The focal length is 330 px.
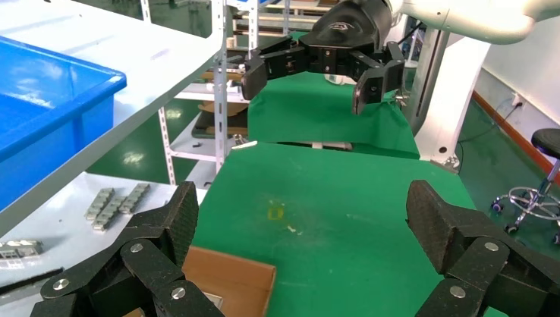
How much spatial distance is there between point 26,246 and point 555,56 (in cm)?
347.0

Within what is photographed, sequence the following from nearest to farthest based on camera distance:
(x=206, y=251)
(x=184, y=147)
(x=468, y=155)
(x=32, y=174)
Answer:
(x=32, y=174), (x=206, y=251), (x=184, y=147), (x=468, y=155)

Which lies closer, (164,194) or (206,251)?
(206,251)

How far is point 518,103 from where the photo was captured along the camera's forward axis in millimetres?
2936

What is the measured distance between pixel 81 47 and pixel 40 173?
1.253 ft

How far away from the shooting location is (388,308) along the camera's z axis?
1.678 feet

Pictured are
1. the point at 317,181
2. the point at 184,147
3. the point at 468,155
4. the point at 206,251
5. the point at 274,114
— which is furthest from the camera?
the point at 468,155

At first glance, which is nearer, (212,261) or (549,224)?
(212,261)

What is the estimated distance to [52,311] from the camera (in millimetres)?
81

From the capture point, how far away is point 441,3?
52.3 cm

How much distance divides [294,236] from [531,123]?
3.016 m

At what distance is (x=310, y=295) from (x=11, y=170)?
42.8 cm

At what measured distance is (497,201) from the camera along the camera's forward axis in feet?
6.922

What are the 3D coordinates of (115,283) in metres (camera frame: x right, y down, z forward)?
(-0.049, 0.037, 0.097)

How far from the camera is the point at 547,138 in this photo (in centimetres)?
182.2

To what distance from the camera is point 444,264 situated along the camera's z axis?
12.5 centimetres

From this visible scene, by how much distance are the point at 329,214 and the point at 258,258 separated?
0.634 feet

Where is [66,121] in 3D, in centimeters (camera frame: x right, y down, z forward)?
(-20.1, -3.5, 31.0)

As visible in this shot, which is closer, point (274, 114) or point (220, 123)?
point (220, 123)

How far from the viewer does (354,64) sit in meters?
0.329

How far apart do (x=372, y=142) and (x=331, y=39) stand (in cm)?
111.8

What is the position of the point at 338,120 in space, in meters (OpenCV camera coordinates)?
(0.240, -0.158, 1.375)

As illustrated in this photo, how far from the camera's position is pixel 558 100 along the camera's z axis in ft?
8.311
